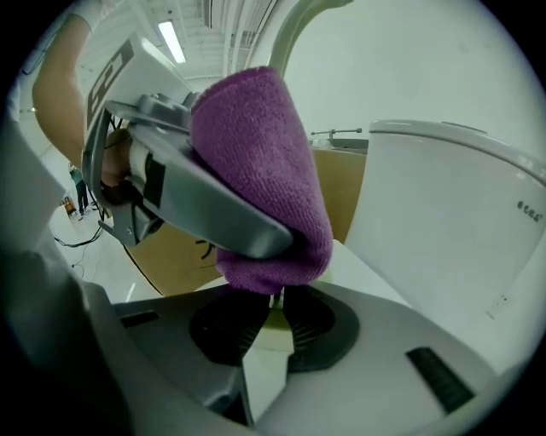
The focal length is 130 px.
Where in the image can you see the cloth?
(265, 188)

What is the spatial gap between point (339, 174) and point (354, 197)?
4.86 inches

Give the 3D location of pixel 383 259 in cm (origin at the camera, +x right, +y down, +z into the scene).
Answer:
(23.5, 10.0, 22.3)

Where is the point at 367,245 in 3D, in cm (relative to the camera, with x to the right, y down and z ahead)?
(22.0, 7.8, 26.6)

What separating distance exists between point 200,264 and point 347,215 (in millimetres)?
531

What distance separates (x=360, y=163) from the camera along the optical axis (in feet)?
1.206

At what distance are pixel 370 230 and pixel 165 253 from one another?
529 mm

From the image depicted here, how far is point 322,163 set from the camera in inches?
12.98

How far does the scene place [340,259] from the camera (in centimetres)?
26.1

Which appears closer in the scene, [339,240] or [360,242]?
[360,242]

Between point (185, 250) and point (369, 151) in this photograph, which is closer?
point (369, 151)

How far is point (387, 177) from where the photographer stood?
0.198 meters

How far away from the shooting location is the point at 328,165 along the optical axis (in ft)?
1.114

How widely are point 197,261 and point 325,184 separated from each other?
441mm

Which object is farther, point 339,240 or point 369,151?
point 339,240

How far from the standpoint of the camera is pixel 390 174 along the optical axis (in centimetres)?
19.1

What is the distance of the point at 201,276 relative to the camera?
0.351 m

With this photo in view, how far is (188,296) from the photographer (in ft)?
0.199
